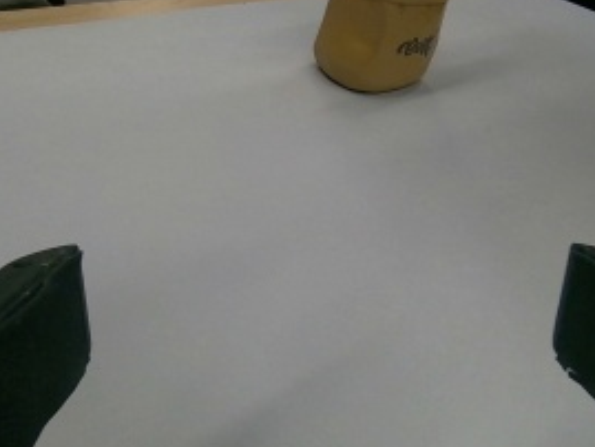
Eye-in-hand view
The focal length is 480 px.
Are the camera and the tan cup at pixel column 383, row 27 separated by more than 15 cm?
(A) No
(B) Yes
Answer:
(B) Yes
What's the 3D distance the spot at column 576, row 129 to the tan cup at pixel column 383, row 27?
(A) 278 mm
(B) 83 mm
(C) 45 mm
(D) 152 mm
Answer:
(D) 152 mm
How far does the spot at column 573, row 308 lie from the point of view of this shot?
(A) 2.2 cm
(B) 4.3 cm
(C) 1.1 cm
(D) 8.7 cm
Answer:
(D) 8.7 cm
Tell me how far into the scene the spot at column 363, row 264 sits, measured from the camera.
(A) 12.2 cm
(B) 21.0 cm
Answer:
(B) 21.0 cm
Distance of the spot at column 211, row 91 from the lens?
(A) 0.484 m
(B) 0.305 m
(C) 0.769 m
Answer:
(B) 0.305 m
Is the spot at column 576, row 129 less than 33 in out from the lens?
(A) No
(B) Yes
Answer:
(B) Yes
